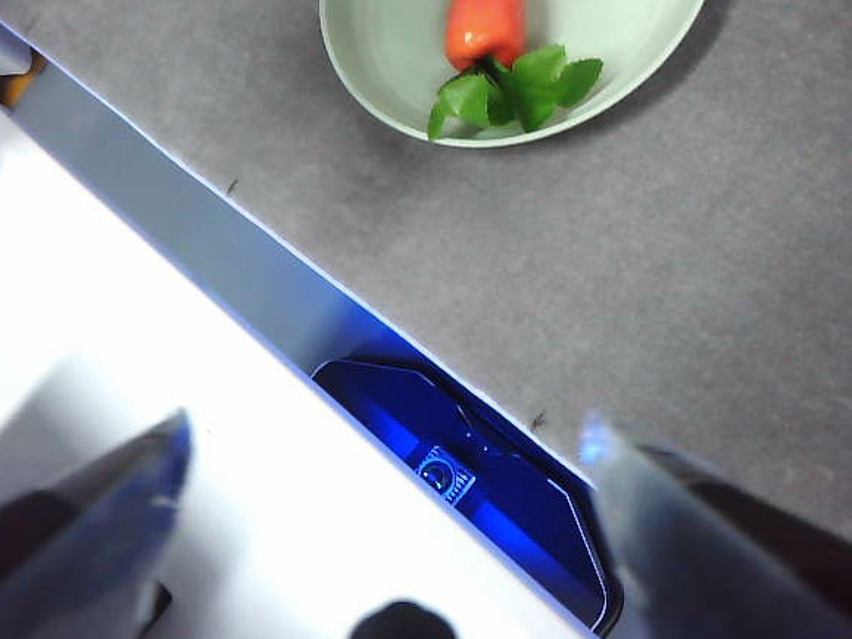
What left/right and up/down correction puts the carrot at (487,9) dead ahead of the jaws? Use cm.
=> 4.5 cm right / 8.7 cm up
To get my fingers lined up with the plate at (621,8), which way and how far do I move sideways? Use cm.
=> 11.5 cm right
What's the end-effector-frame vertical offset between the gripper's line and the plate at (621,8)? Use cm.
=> 8.8 cm up
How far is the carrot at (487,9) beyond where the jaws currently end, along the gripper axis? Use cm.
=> 22.6 cm
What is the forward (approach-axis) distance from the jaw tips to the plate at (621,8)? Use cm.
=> 24.7 cm
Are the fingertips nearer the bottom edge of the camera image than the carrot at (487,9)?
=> yes
